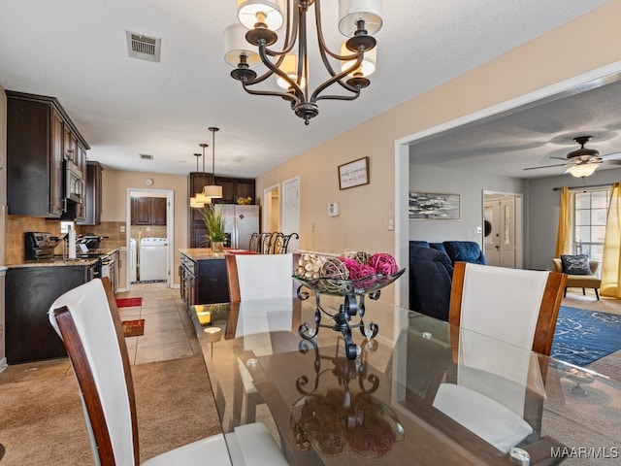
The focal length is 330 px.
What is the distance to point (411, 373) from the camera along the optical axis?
1237 millimetres

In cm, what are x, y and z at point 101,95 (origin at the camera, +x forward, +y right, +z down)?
(299, -188, -124)

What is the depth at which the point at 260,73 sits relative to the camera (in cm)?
261

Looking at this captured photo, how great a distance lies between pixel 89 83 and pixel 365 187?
2.71m

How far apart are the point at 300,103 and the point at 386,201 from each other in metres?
1.93

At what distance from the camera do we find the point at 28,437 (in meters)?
1.84

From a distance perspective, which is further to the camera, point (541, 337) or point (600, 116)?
point (600, 116)

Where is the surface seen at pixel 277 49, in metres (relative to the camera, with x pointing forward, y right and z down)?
(2.11, -0.21, -1.17)

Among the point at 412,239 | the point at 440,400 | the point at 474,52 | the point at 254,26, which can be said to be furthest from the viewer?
the point at 412,239

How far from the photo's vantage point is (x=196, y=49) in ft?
7.31

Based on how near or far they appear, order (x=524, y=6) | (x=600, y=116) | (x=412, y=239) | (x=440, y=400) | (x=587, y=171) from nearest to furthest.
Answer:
(x=440, y=400), (x=524, y=6), (x=600, y=116), (x=587, y=171), (x=412, y=239)

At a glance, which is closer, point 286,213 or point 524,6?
point 524,6

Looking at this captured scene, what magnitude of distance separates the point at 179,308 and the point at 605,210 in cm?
812

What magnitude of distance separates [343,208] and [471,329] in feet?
8.63

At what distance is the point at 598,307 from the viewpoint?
5.16 m

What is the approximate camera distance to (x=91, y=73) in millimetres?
2570

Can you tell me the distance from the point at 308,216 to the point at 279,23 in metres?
3.75

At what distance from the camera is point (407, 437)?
83 cm

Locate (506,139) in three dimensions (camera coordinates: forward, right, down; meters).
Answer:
(4.47, 2.65, -1.26)

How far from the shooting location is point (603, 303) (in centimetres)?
545

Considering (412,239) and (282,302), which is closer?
(282,302)

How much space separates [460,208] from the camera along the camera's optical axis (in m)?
6.46

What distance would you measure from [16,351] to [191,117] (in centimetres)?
269
